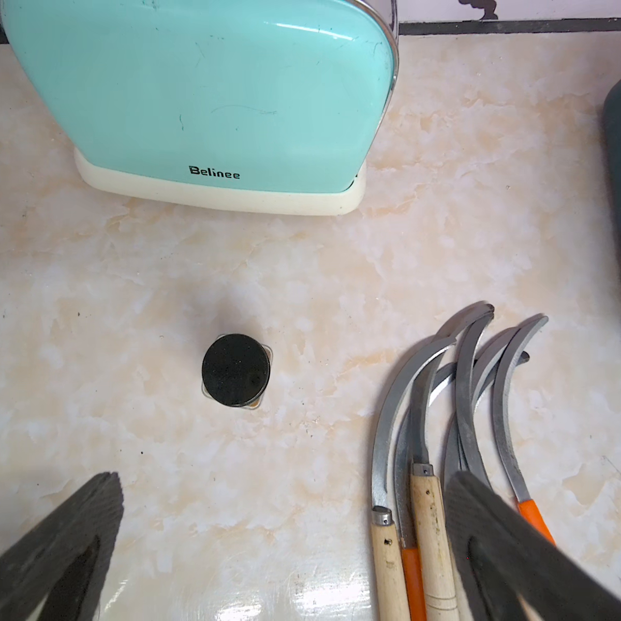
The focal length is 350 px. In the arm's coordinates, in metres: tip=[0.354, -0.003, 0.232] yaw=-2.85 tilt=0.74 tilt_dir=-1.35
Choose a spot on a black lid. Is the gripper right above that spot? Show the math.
Black lid: pixel (235, 360)
Where the gripper would land: (265, 428)
Gap right in the picture ≈ -0.021 m
Gap up in the picture ≈ 0.045 m
Picture right, in the arm's axes = (cos(yaw), sin(yaw)) = (cos(-2.85), sin(-2.85)) = (-0.958, -0.287)
Picture up, in the arm's axes = (-sin(yaw), cos(yaw)) = (0.287, -0.958)
Move = gap right × picture right + gap up × picture up = -0.021 × (-0.958, -0.287) + 0.045 × (0.287, -0.958) = (0.033, -0.037) m
New position = tip + move = (0.354, -0.003) + (0.033, -0.037) = (0.387, -0.040) m
Distance to move = √(0.033² + (-0.037)²) = 0.050 m
Lined up (within 0.02 m)? 0.050 ≥ 0.02, so no
